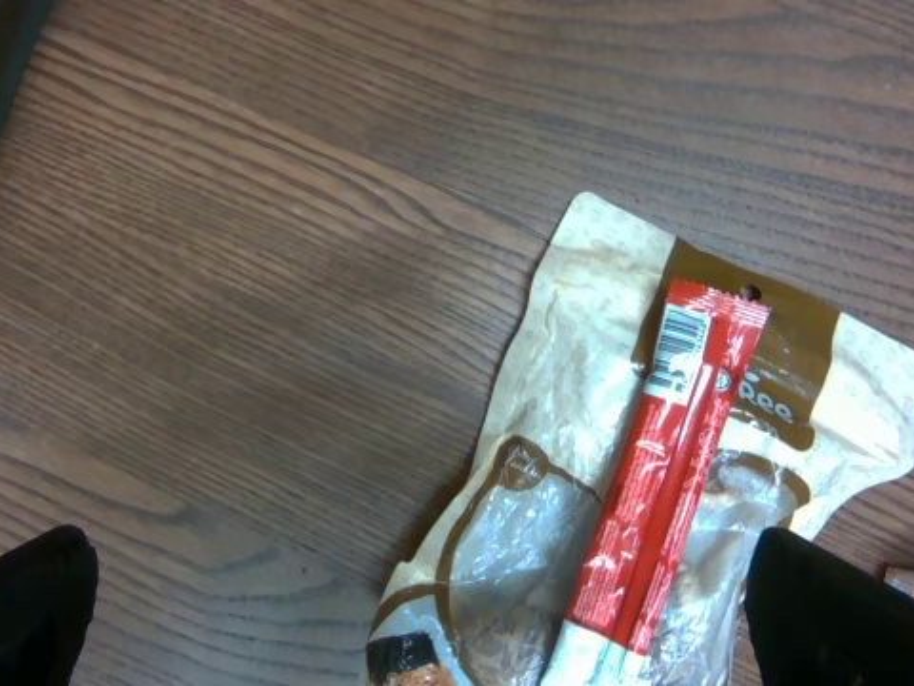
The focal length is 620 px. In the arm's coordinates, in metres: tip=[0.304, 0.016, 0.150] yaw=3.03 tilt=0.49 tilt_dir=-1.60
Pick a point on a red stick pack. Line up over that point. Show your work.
Red stick pack: pixel (713, 322)
Where the gripper would land: (428, 440)
Error right in the image ~ 0.098 m
Error up in the image ~ 0.046 m
Image right, in the arm's axes = (cos(yaw), sin(yaw)) = (cos(3.03), sin(3.03)) = (-0.994, 0.111)
Image up, in the arm's axes = (-sin(yaw), cos(yaw)) = (-0.111, -0.994)
Move = error right * image right + error up * image up = 0.098 * (-0.994, 0.111) + 0.046 * (-0.111, -0.994) = (-0.103, -0.035) m
Target = tip + move = (0.304, 0.016) + (-0.103, -0.035) = (0.201, -0.019) m
Distance to move = sqrt((-0.103)**2 + (-0.035)**2) = 0.109 m
Lined up already (within 0.02 m)? 0.109 >= 0.02, so no
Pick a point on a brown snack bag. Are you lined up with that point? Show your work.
Brown snack bag: pixel (819, 439)
Where the gripper would land: (428, 440)
Error right in the image ~ 0.143 m
Error up in the image ~ 0.006 m
Image right, in the arm's axes = (cos(yaw), sin(yaw)) = (cos(3.03), sin(3.03)) = (-0.994, 0.111)
Image up, in the arm's axes = (-sin(yaw), cos(yaw)) = (-0.111, -0.994)
Move = error right * image right + error up * image up = 0.143 * (-0.994, 0.111) + 0.006 * (-0.111, -0.994) = (-0.143, 0.010) m
Target = tip + move = (0.304, 0.016) + (-0.143, 0.010) = (0.161, 0.026) m
Distance to move = sqrt((-0.143)**2 + 0.010**2) = 0.143 m
Lined up (within 0.02 m)? 0.143 >= 0.02, so no
